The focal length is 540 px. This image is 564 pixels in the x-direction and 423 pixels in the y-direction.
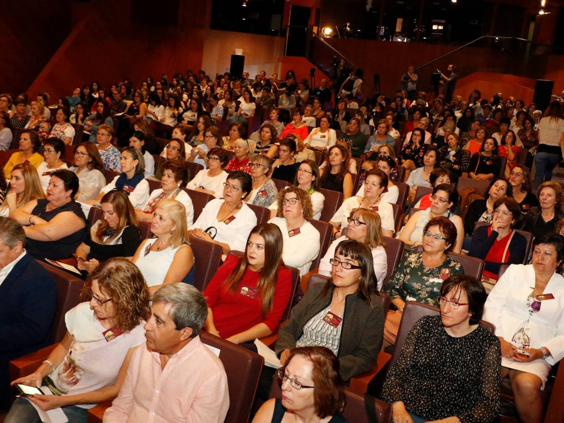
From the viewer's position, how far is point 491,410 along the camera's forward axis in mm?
2223

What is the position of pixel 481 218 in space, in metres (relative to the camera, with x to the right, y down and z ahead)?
(1.77, 0.06, 4.73)

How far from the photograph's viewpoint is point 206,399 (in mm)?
1926

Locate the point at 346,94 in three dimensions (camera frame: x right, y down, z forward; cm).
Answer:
(155, -284, 1292)

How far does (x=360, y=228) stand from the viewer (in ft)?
11.1

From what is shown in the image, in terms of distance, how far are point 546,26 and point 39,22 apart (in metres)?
13.0

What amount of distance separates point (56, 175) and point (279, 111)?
693 centimetres

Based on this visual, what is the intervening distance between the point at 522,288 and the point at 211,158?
3215 millimetres

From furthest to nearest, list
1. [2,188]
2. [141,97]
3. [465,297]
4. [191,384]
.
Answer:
[141,97], [2,188], [465,297], [191,384]

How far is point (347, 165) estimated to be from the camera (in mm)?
5590

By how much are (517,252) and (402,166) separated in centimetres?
259

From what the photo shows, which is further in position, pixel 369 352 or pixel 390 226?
pixel 390 226

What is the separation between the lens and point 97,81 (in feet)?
42.3

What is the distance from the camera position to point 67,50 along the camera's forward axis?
12.4m

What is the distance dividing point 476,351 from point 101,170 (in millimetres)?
4049

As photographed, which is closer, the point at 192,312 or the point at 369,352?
the point at 192,312

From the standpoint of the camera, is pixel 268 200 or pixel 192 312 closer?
pixel 192 312

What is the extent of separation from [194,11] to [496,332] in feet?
48.1

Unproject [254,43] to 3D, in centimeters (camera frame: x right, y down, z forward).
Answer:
(-87, -544, 1739)

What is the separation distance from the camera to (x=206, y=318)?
2.09 m

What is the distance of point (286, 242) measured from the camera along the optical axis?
381cm

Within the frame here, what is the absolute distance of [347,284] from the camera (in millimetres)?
2627

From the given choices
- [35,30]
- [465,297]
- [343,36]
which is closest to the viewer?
[465,297]
